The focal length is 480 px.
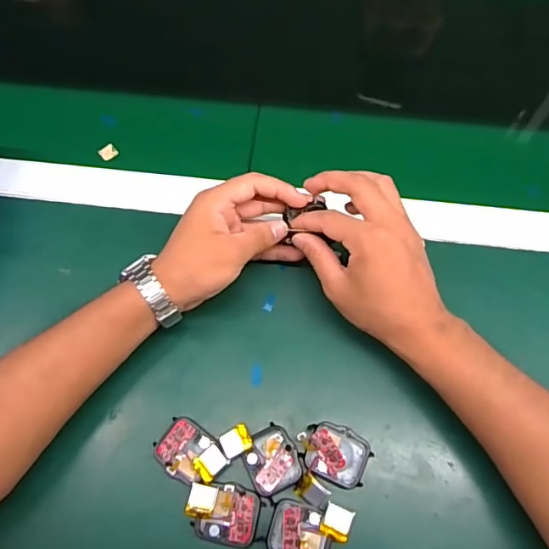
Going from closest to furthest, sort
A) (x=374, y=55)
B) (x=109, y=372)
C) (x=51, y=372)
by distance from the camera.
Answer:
(x=51, y=372), (x=109, y=372), (x=374, y=55)

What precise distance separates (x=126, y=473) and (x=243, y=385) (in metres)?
0.107

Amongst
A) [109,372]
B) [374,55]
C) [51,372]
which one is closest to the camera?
[51,372]

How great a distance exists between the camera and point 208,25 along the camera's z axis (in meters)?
1.077

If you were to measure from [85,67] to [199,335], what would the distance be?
0.935 metres

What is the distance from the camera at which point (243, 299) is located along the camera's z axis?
40.9 cm

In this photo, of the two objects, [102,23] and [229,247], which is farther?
[102,23]

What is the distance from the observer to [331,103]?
3.585 feet

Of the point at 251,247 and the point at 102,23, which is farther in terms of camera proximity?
the point at 102,23

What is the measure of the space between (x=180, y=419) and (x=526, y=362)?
286 millimetres

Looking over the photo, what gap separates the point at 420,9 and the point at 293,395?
872 mm

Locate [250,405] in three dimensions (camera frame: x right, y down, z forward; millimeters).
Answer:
(-19, 103, 383)

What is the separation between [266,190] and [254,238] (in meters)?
0.038

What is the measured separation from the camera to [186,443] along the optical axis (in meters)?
0.366

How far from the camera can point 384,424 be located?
37.5 cm

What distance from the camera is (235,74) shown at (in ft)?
3.759

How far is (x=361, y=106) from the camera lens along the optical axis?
1.058 metres

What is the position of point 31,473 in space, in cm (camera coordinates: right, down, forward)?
(-17.7, 14.5, 35.3)

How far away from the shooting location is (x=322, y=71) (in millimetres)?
1076

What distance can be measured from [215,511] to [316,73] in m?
0.980

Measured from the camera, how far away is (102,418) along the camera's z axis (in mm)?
374

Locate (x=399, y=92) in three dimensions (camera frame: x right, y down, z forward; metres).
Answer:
(0.261, -0.381, 1.010)

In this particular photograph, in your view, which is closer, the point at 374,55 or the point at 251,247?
the point at 251,247
